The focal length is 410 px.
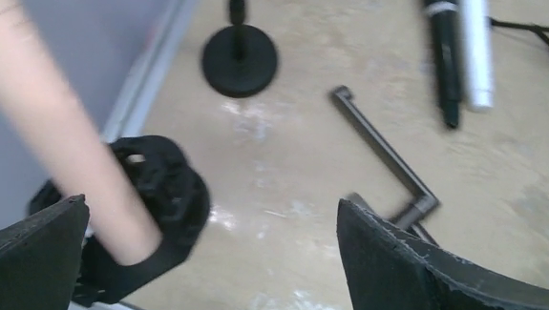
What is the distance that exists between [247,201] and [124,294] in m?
0.29

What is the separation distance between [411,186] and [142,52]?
42.2 cm

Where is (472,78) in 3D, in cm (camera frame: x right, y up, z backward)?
(25.7, 10.1, -55.8)

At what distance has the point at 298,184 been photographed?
534 mm

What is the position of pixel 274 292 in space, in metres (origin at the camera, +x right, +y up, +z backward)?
(-0.002, -0.164, -0.498)

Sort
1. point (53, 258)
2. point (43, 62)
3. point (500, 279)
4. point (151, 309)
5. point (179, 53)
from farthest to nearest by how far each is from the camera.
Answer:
point (179, 53) > point (151, 309) > point (43, 62) > point (53, 258) > point (500, 279)

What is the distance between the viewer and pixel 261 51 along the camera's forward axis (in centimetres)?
56.3

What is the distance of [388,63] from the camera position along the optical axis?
1.924 ft

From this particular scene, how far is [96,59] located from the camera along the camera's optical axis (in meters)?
0.50

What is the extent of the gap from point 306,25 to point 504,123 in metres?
0.30

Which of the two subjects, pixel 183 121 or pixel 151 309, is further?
pixel 183 121

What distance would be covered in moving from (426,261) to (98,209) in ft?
0.56

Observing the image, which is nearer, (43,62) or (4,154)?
(43,62)

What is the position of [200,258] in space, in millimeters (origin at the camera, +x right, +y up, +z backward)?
(-91, -126, -503)

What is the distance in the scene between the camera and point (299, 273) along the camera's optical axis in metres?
0.51

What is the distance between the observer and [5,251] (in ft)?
0.29

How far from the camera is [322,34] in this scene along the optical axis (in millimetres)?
593

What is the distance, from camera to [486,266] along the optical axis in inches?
20.50

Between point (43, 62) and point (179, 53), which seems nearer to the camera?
point (43, 62)

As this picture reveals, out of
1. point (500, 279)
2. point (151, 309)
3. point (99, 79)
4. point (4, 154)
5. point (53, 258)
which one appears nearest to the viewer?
point (500, 279)

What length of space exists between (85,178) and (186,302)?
0.33 meters

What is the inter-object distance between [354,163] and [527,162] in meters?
0.22

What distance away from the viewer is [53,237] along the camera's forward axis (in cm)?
11.2
